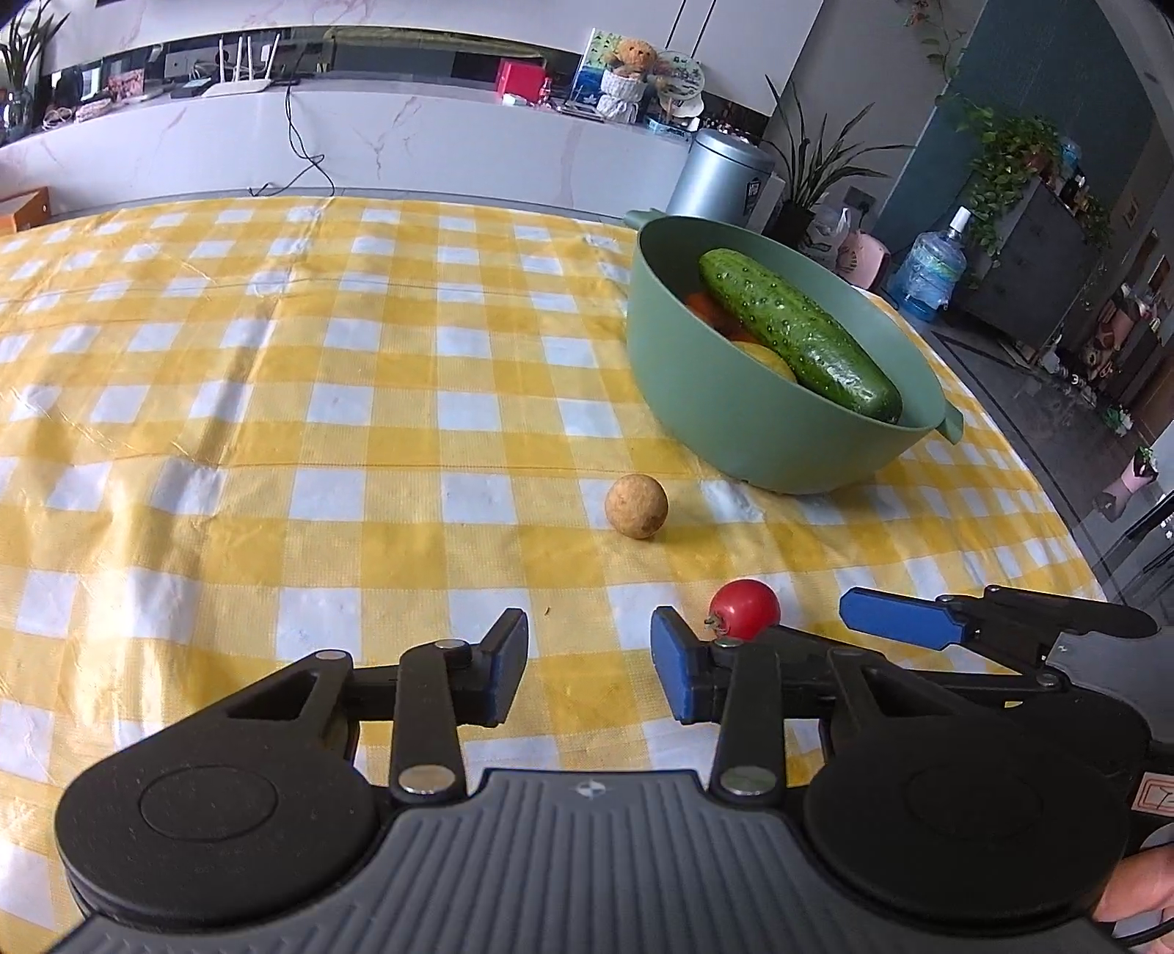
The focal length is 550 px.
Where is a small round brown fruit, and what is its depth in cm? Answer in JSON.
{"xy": [637, 501], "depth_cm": 22.2}
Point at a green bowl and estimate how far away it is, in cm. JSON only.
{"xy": [768, 432], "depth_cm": 23.1}
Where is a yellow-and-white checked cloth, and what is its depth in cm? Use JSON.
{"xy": [283, 428], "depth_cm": 21.9}
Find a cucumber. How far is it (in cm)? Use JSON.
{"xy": [776, 312], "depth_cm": 26.7}
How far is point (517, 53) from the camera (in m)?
1.334
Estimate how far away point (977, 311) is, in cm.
224.9
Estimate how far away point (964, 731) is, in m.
0.060
